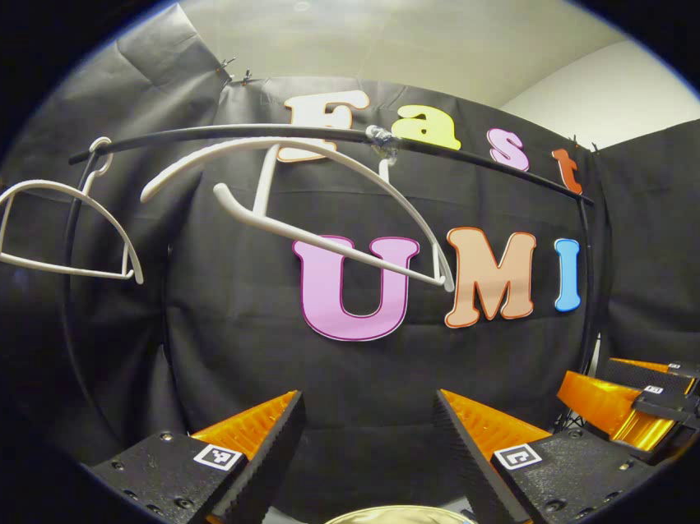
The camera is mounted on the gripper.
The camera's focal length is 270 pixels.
Please identify which of the black rail at (239, 134) and point (546, 165) is nearest the camera.
The black rail at (239, 134).
For this image, is the camera closer to point (475, 400) or not, when compared with point (465, 121)? Return a boolean.
True
Along the viewing direction, how far away is point (306, 265)?
60.4 centimeters.
Answer this for the image: point (295, 163) closer to the camera than point (220, 406)? Return a boolean.
False
How far away from the viewer does point (358, 208) sit?
63.5 centimeters.
